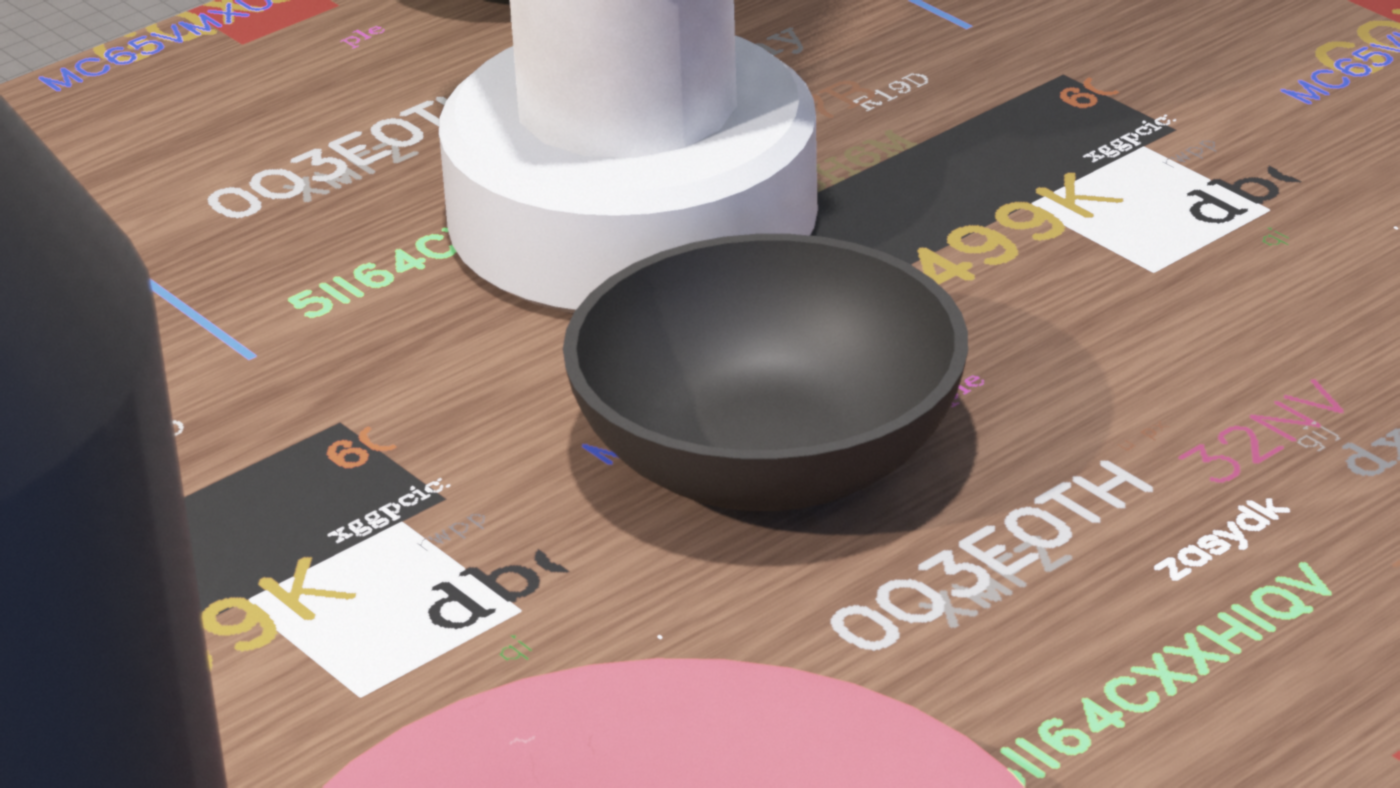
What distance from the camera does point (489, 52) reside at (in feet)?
2.972

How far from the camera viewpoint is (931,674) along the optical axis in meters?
0.682

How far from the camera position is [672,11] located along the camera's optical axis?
30.31 inches

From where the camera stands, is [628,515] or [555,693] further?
[628,515]

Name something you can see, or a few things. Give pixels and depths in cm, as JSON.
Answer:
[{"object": "bowl", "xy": [766, 367], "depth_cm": 76.6}]

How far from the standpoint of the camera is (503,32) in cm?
91.5

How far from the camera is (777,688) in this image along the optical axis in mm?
656

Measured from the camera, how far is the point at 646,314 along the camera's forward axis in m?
0.760

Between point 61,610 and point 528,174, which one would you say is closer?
point 61,610

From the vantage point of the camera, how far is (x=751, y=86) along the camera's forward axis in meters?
0.814

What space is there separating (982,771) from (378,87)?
13.07 inches

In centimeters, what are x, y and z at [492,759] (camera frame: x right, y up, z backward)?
(-4.0, -7.1, -64.6)

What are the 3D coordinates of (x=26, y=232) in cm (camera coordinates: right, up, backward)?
(-7.1, 1.7, -35.5)

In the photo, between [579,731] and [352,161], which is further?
[352,161]

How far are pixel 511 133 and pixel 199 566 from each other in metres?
0.142

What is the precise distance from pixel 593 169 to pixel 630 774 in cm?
18.7

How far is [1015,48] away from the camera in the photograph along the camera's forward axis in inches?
35.35

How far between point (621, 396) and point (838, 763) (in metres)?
0.134
